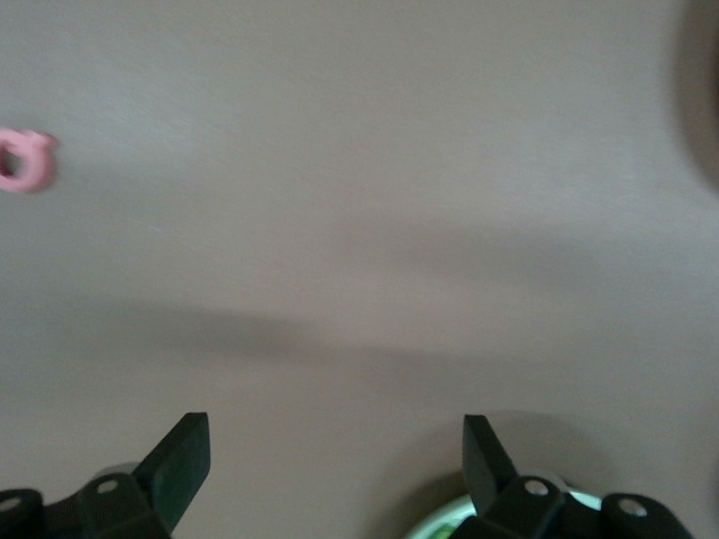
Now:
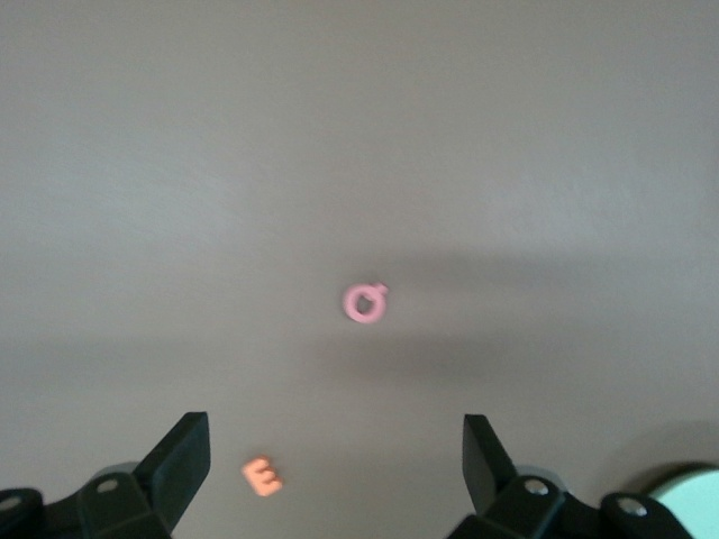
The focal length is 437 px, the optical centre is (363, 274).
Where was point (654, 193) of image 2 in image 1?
[521, 45]
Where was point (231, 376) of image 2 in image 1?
out of view
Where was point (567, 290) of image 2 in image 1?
[357, 187]
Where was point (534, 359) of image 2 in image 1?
[294, 290]
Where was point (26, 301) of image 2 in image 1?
out of view
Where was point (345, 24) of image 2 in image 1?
out of view
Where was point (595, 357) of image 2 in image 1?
[395, 300]
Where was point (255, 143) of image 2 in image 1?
out of view
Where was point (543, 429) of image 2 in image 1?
[303, 394]
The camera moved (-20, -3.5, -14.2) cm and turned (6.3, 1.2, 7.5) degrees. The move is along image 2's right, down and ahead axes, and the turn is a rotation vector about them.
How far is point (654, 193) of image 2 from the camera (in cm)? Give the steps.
Same point in image 1: (521, 45)
Lens distortion: small
Corrected for the turn = (521, 45) rotated by (-6.3, -1.2, -7.5) degrees = (477, 88)
Shift in x = 477 - 654 = -177 px
Pixels from centre = 477 - 363 = 114 px
Depth = (focal length * move right - pixels from centre * move ahead) / shift = (437 * (-20) - 114 * (-14.2)) / (-177) = (-8740 - (-1618.8)) / (-177) = -7121.2 / (-177) = 40.2 cm
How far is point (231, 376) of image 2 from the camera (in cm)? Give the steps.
Same point in image 1: out of view, so can't triangulate
Estimated depth: about 37.6 cm
